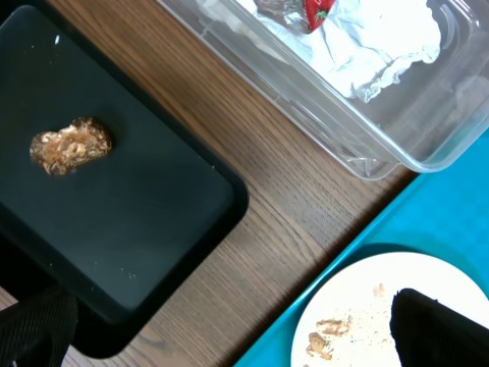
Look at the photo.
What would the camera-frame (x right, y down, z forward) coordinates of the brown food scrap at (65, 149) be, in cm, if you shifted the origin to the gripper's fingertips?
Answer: (-14.0, -6.3, 17.7)
